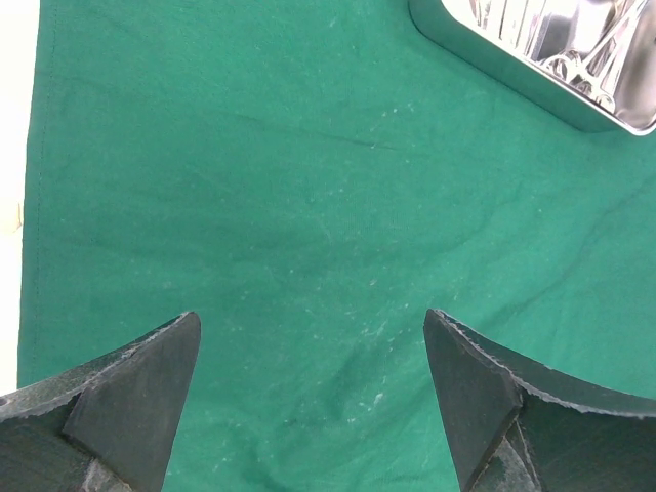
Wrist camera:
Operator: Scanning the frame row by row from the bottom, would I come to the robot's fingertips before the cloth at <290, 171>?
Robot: yes
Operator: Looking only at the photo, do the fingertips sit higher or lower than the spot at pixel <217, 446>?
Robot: higher
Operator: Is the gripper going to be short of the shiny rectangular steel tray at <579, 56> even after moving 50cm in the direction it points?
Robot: no
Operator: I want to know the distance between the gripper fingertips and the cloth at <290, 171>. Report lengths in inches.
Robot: 5.6in
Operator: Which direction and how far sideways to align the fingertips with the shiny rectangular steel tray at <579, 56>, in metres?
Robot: right 0.224m
